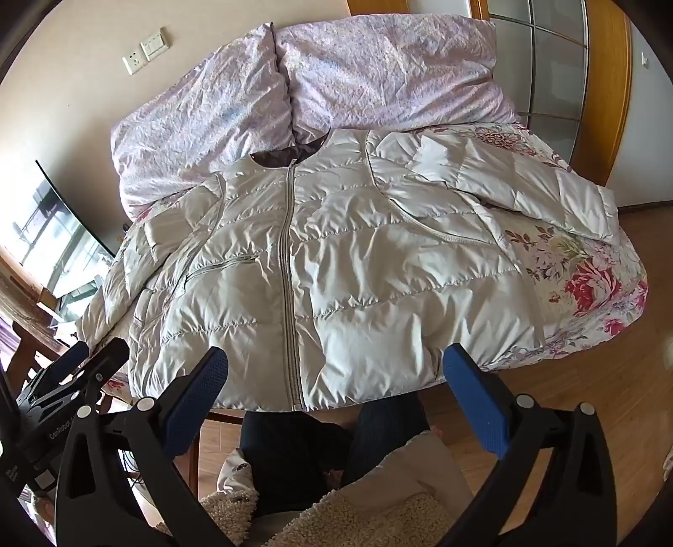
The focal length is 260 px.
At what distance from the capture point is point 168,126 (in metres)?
0.531

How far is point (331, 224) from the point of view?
1.095 feet

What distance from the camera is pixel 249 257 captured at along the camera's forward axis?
0.335 meters

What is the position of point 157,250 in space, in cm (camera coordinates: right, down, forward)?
(-34.6, -4.4, 41.4)

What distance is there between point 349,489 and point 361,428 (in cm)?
18.8

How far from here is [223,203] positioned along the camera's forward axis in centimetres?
48.3

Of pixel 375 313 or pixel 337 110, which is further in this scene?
pixel 337 110

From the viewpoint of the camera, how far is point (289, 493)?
331 millimetres

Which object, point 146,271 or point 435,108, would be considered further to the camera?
point 435,108

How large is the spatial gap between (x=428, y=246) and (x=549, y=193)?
0.890ft

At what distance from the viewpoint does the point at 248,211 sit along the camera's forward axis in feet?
1.386

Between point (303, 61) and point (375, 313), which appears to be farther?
point (303, 61)

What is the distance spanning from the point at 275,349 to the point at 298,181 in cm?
31.8

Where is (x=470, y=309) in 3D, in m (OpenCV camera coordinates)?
(0.132, 0.036, 0.228)

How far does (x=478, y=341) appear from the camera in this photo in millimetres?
212

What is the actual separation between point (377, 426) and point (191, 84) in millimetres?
922

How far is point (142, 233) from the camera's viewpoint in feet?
1.536

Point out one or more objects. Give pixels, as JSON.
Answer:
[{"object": "floral bedspread", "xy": [589, 286]}]
